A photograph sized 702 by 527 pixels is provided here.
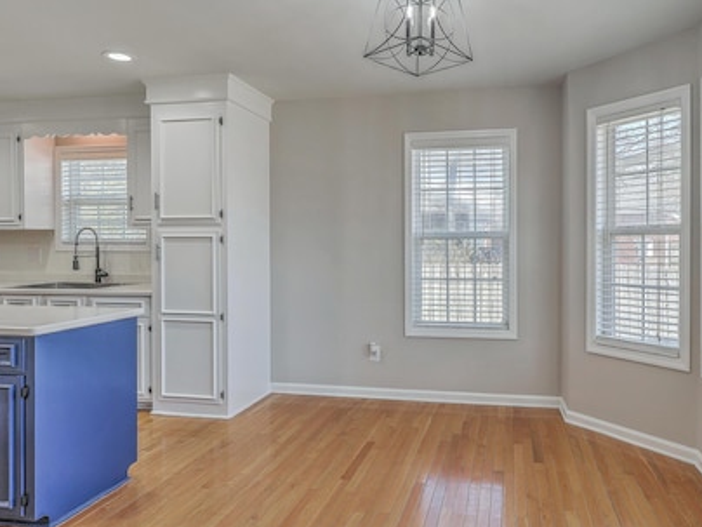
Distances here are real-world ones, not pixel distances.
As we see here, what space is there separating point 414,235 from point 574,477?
220 cm

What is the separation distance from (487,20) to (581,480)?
2.60 metres

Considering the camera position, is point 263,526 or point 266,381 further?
point 266,381

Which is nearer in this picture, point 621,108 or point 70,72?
point 621,108

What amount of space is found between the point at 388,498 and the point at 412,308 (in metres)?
1.89

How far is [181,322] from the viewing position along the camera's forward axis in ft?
14.2

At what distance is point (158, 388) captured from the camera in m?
4.43

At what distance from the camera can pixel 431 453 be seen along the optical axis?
3.40 meters

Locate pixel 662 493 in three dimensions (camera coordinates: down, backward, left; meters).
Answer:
(1.20, -2.69, -1.62)

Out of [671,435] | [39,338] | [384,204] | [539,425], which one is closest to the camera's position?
[39,338]

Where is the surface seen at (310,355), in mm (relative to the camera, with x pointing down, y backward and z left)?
(788, -4781, 330)

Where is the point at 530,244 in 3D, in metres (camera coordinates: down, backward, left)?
(-0.15, -4.17, -1.43)

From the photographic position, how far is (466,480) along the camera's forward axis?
2.98 meters

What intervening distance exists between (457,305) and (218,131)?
229 cm

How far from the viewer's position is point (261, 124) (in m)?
4.63

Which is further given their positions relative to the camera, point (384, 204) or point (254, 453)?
point (384, 204)

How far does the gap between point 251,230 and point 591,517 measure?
3.14 m

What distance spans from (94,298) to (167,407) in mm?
1012

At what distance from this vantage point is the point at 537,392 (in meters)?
4.22

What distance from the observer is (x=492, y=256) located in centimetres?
429

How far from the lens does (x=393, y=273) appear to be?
4526 mm

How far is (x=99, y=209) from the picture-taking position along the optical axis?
520 centimetres

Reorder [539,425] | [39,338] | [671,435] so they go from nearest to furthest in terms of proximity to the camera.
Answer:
[39,338] < [671,435] < [539,425]
